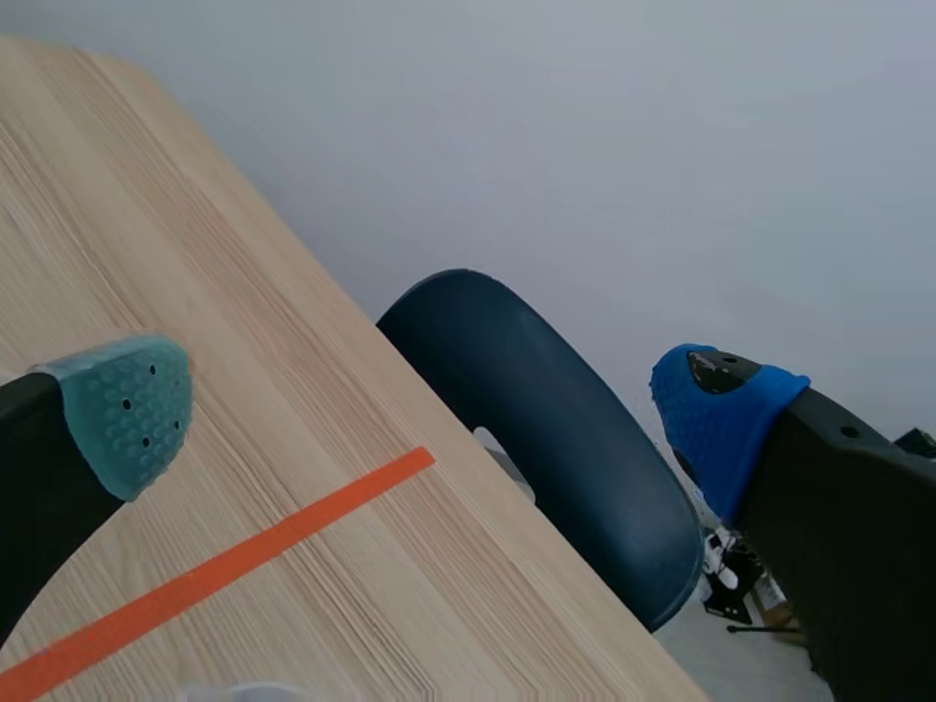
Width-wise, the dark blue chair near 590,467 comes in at 0.13 m.
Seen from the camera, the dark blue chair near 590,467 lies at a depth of 0.59 m.
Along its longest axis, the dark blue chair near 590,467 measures 0.42 m.
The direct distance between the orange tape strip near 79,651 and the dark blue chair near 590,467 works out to 0.44 m.
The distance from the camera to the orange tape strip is 0.29 m.
